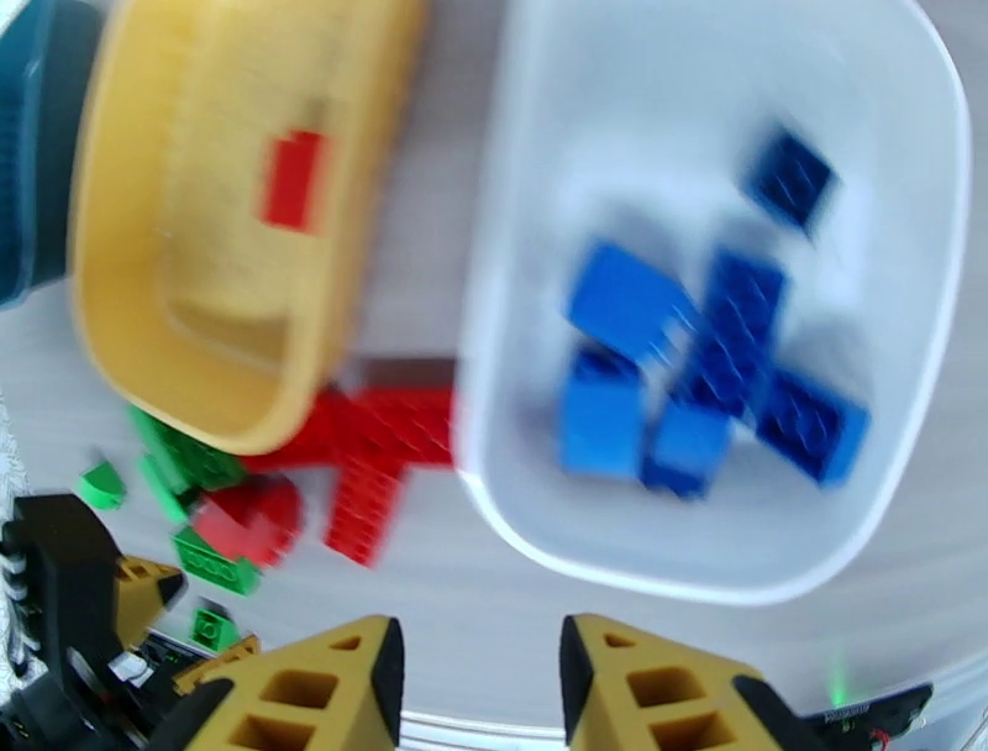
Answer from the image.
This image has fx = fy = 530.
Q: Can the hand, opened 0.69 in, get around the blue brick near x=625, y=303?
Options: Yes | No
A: No
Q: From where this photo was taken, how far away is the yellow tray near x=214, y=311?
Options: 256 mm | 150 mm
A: 256 mm
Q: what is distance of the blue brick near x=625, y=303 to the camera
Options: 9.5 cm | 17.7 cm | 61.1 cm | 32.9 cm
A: 17.7 cm
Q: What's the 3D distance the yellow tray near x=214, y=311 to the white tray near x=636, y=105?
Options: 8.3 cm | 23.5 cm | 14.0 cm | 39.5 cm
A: 23.5 cm
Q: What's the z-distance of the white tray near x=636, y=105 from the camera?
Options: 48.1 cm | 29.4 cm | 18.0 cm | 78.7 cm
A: 18.0 cm
